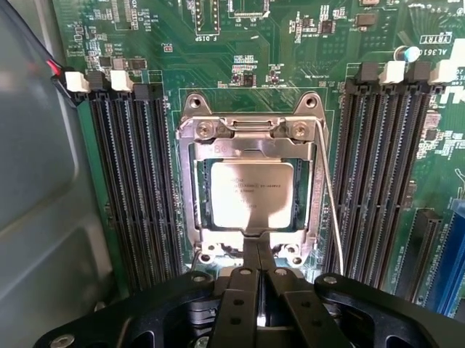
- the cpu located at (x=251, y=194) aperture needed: 1.7 inches
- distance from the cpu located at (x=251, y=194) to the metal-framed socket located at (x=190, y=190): 1.3 inches
